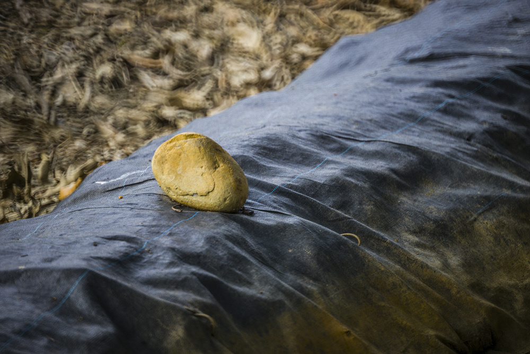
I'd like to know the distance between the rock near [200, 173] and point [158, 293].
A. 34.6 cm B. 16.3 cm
B.
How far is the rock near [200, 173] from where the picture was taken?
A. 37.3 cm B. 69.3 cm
B.
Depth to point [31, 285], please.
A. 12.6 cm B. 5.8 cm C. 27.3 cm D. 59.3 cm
D.
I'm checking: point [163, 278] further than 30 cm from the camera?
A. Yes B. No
A.
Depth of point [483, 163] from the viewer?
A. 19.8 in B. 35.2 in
B.
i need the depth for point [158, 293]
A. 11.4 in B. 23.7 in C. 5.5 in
B.
